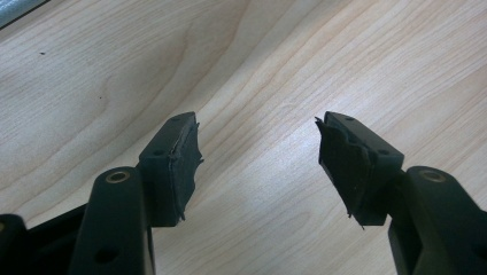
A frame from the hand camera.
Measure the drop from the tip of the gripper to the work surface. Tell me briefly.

I'd estimate 3.9 cm.

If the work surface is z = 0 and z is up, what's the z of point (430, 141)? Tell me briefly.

It's 0.0 cm up.

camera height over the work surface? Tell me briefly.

It's 14.5 cm up.

